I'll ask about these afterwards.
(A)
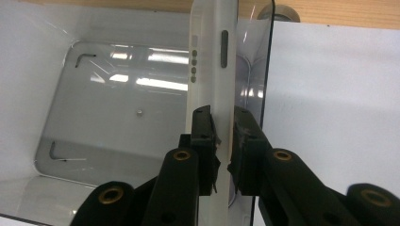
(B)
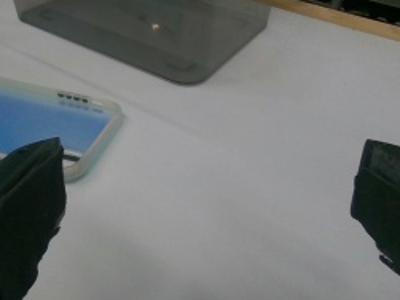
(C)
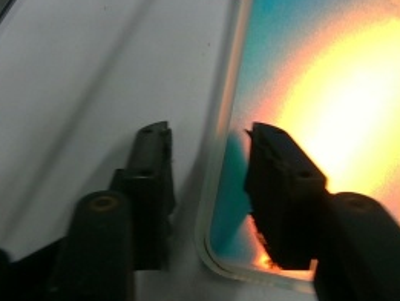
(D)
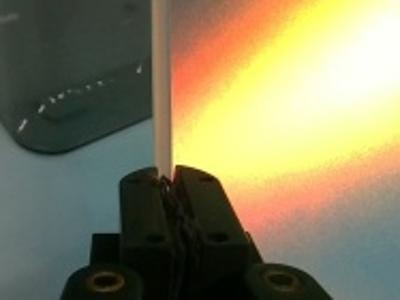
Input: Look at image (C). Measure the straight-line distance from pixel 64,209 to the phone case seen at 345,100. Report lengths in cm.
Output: 10.3 cm
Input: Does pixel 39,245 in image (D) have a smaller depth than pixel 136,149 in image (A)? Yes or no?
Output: yes
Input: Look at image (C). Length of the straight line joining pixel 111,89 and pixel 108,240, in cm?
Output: 6.6 cm
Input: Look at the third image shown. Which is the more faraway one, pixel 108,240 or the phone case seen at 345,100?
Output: the phone case seen at 345,100
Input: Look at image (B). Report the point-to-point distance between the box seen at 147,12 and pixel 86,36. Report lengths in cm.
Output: 7.8 cm
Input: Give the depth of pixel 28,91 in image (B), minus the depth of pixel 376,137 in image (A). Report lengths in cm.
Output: 6.2 cm
